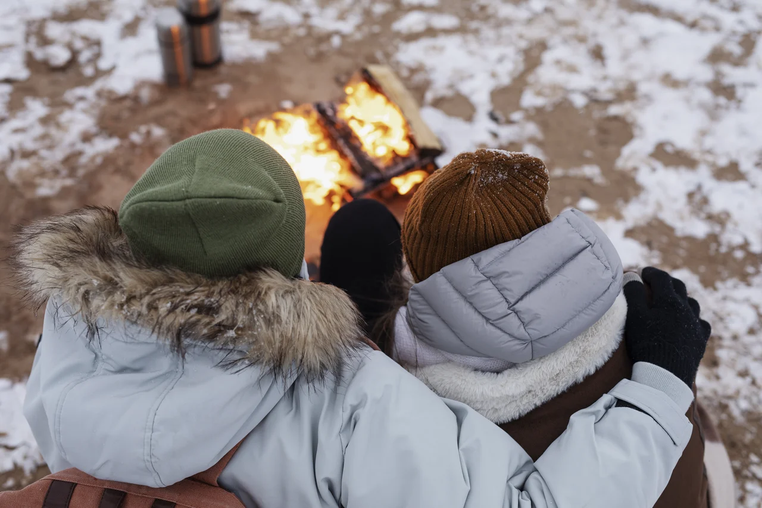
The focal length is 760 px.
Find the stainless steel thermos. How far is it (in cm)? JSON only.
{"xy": [174, 46], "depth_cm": 156.6}
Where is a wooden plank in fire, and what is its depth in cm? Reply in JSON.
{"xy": [405, 106], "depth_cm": 155.1}
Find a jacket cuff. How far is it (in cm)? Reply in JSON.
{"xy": [657, 408], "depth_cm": 89.1}
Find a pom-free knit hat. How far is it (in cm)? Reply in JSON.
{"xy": [218, 208], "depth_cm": 77.7}
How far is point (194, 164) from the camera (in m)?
0.802
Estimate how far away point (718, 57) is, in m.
1.803
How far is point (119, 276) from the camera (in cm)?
79.2
